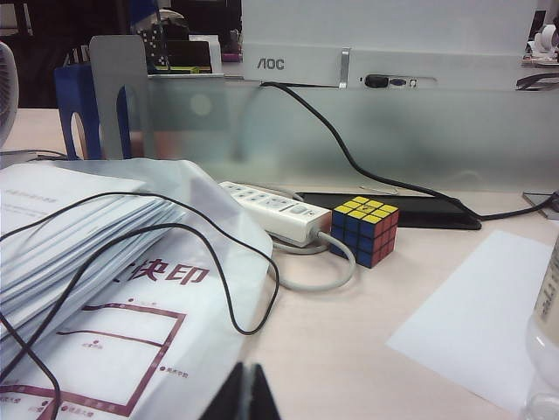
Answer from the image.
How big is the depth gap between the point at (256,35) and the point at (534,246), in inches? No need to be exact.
12 inches
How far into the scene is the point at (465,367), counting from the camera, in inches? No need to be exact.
13 inches
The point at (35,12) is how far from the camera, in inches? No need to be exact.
72 inches
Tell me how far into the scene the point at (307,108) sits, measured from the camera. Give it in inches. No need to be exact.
24 inches
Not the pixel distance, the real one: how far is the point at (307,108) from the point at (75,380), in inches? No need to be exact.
18 inches
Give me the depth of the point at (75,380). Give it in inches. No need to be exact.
11 inches
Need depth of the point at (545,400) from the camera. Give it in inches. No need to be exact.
11 inches
